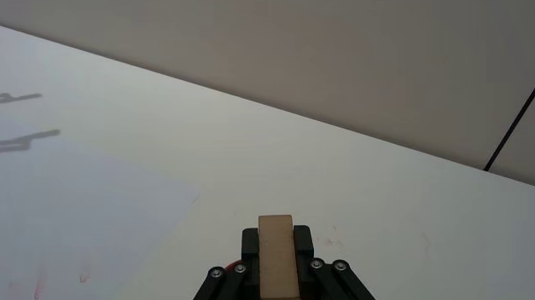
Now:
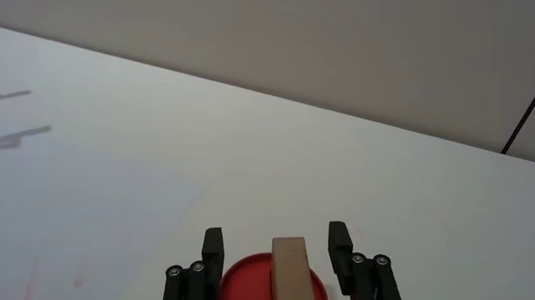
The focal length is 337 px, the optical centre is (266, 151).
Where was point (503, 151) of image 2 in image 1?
[486, 168]
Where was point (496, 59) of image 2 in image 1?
[480, 81]
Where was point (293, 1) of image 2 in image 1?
[291, 18]
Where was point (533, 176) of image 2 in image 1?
[512, 193]
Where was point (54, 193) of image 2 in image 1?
[61, 195]
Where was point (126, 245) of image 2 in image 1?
[127, 246]
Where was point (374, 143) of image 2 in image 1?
[363, 156]
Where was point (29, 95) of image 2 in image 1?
[38, 99]
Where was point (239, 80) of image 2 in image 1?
[238, 90]
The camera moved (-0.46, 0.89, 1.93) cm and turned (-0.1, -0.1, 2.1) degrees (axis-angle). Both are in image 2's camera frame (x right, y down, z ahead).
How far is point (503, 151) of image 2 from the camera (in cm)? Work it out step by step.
Same point in image 1: (486, 168)
Lens distortion: small
With the camera's turn undone = (486, 168) rotated by (0.1, 0.1, -2.1) degrees = (487, 159)
Disparity in x = 487 − 503 = -16 px
Pixels from centre = 487 − 266 = 221 px
Depth = (focal length × move right − pixels from centre × move ahead) ÷ disparity = (337 × (-0.46) − 221 × 1.93) ÷ (-16) = (-155.02 − 426.53) ÷ (-16) = -581.55 ÷ (-16) = 36.3 cm
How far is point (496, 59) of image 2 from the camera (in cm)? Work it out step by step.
Same point in image 1: (480, 81)
Lens distortion: small
With the camera's turn undone = (480, 81) rotated by (0.1, 0.1, -2.1) degrees = (478, 72)
Disparity in x = 478 − 496 = -18 px
Pixels from centre = 478 − 266 = 212 px
Depth = (focal length × move right − pixels from centre × move ahead) ÷ disparity = (337 × (-0.46) − 212 × 1.93) ÷ (-18) = (-155.02 − 409.16) ÷ (-18) = -564.18 ÷ (-18) = 31.3 cm
